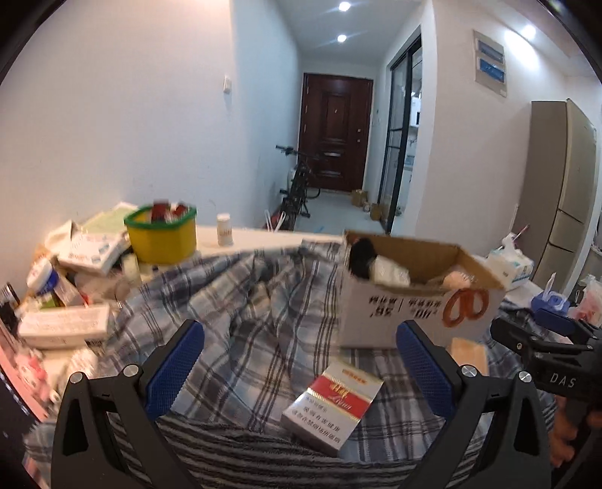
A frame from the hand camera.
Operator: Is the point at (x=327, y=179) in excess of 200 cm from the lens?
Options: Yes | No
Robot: Yes
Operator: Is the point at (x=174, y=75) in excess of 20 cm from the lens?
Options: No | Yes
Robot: Yes
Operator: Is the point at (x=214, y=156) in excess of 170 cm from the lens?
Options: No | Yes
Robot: No
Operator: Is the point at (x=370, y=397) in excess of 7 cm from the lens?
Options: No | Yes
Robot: Yes
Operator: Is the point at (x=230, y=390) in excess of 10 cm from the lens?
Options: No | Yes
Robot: Yes
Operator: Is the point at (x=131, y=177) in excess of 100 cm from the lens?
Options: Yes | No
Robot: No
